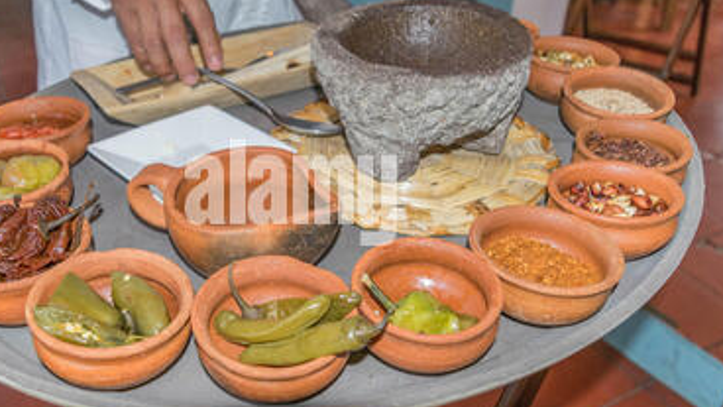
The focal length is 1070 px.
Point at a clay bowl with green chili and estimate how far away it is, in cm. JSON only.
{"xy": [114, 356], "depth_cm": 75.9}
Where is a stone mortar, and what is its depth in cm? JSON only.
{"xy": [421, 79], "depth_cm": 89.2}
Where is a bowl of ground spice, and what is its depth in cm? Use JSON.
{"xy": [547, 264], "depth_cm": 86.1}
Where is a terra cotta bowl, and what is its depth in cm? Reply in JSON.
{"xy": [238, 207], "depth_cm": 90.5}
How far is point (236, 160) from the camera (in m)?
0.91
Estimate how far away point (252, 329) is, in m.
0.78
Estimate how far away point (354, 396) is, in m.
0.78
